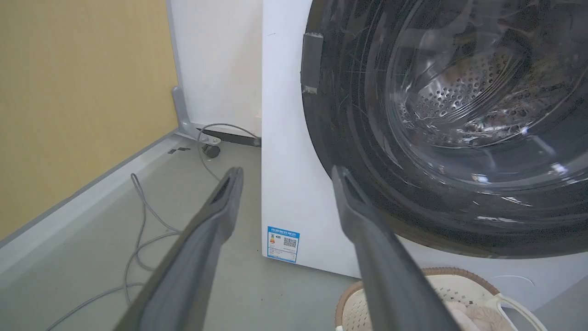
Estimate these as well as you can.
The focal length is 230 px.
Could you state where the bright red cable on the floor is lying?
The cable on the floor is grey rather than red, and it lies to the left of the white appliance.
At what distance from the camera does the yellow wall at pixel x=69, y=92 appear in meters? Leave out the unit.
0.519
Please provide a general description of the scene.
A white front-loading appliance with a large, round, dark-rimmed door stands on a grey floor, with a light-coloured basket in front of it. To the left are a yellowish panel and a thin grey cable lying loosely on the floor. Two dark gripper fingers extend into the view from the bottom edge.
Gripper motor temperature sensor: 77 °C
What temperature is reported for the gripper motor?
The reported gripper motor temperature is 77 °C.
